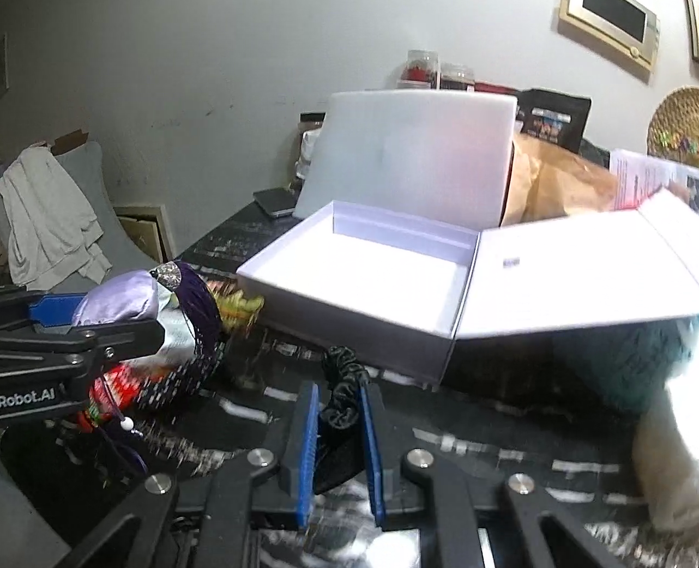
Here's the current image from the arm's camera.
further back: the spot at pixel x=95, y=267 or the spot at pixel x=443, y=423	The spot at pixel x=95, y=267
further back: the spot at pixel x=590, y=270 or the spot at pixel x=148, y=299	The spot at pixel x=590, y=270
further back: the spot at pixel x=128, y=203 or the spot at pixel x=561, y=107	The spot at pixel x=128, y=203
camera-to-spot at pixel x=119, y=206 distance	1015 millimeters
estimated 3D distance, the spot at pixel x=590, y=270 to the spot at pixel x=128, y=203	1288 millimeters
